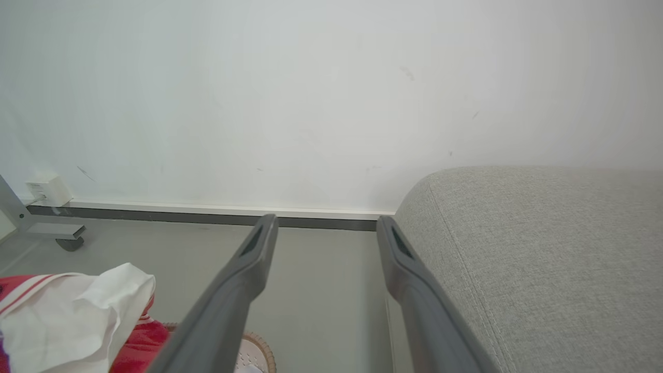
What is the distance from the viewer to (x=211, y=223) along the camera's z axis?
79.4cm

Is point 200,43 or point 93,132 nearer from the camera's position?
point 200,43

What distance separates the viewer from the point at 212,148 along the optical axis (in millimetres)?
648

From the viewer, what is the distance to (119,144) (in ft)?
2.17

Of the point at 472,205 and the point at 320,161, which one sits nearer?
the point at 472,205

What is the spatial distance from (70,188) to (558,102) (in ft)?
4.38

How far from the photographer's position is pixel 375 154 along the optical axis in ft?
2.04

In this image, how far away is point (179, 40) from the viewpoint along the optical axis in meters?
0.51

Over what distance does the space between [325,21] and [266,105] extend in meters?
0.21

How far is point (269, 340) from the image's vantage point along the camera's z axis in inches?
19.93

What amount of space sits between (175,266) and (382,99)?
0.66 metres

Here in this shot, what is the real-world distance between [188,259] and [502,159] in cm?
84.4

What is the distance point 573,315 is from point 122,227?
103.4 centimetres

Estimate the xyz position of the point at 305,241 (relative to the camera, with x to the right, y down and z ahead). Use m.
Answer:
(-0.072, 0.102, 0.734)

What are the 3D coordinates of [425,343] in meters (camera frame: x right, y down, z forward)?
(0.024, 0.034, 0.062)

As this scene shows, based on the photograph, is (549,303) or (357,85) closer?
(549,303)

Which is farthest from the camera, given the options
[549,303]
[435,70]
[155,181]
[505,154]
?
[155,181]

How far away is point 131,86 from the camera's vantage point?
56.9cm

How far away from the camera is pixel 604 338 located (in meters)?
0.16

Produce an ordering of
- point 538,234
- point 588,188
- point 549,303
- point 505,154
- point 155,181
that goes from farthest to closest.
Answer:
1. point 155,181
2. point 505,154
3. point 588,188
4. point 538,234
5. point 549,303

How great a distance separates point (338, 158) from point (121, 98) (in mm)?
540

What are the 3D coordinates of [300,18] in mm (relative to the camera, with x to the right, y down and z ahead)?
(-58, -358, 474)

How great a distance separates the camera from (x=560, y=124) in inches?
21.23
